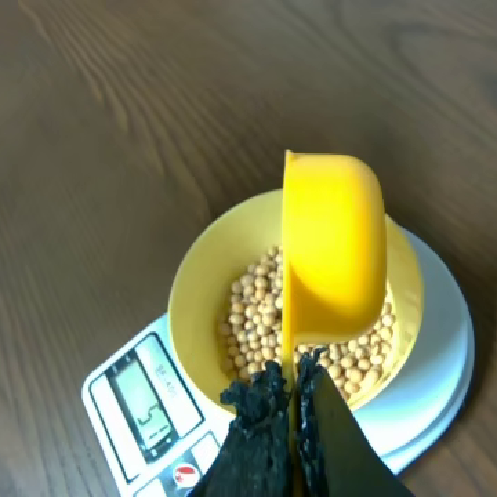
The small yellow scoop at 333,205 — real length (centimetres)? Use a full sentence.
Answer: Measured along its longest side, the small yellow scoop at 333,205 is about 5.3 centimetres.
the small yellow scoop at 333,205, width
In centimetres, please. Use a full sentence.
Answer: The small yellow scoop at 333,205 has a width of 2.8 centimetres.
Depth check: which is nearer the camera, the small yellow scoop at 333,205 or the bowl at 242,234? Use a full sentence.
Answer: For the small yellow scoop at 333,205 versus the bowl at 242,234, closer to the camera is the small yellow scoop.
